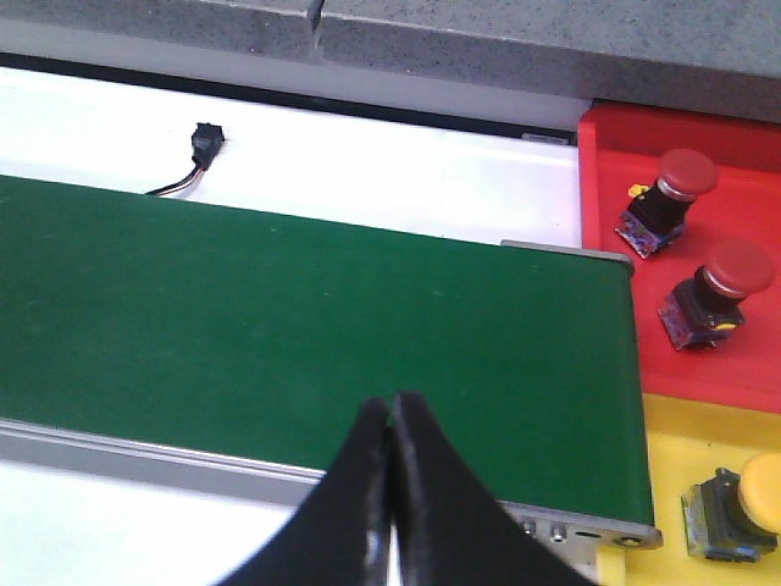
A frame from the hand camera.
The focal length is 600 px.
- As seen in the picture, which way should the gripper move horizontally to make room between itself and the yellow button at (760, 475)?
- left
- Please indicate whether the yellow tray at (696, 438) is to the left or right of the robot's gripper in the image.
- right
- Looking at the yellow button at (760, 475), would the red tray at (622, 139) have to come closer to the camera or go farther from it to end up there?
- closer
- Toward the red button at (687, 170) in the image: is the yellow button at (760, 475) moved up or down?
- up
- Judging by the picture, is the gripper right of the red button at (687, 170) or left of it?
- left
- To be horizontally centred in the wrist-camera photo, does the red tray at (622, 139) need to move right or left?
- left
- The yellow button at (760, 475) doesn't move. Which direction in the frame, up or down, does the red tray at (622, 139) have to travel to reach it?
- down
